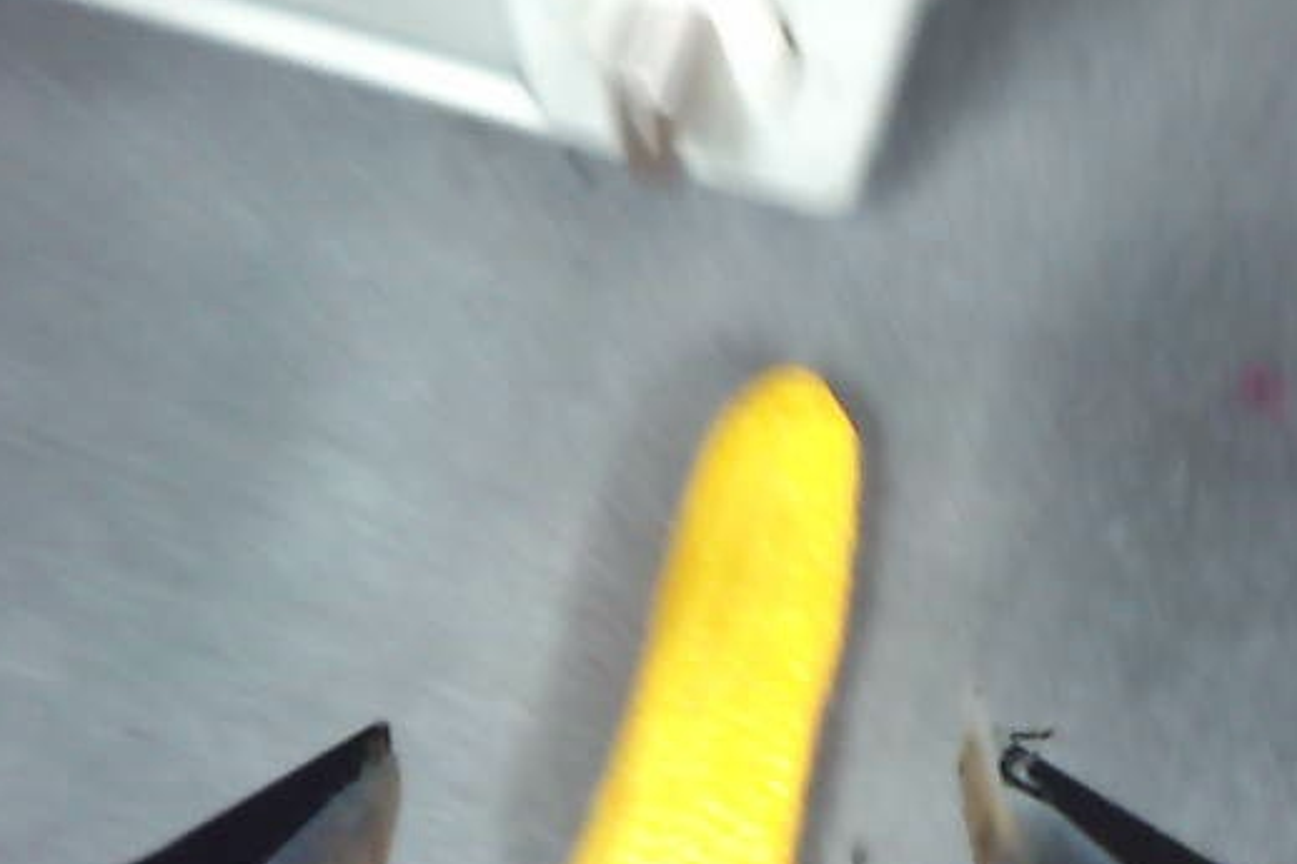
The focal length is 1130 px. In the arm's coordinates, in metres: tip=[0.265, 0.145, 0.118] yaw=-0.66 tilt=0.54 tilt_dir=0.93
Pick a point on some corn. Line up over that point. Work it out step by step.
Corn: at (717, 720)
Spot straight below the gripper: (688, 747)
Error right in the picture ≈ 0.005 m
Error up in the picture ≈ 0.005 m
Picture right, in the arm's axes = (cos(yaw), sin(yaw)) = (cos(-0.66), sin(-0.66)) = (0.790, -0.613)
Picture up, in the arm's axes = (-sin(yaw), cos(yaw)) = (0.613, 0.790)
Move = error right · picture right + error up · picture up = 0.005 · (0.790, -0.613) + 0.005 · (0.613, 0.790) = (0.007, 0.001) m
New position = tip + move = (0.265, 0.145) + (0.007, 0.001) = (0.272, 0.146) m
Distance to move = √(0.007² + 0.001²) = 0.007 m
Lined up before moving (within 0.02 m)? 0.007 < 0.02, so yes
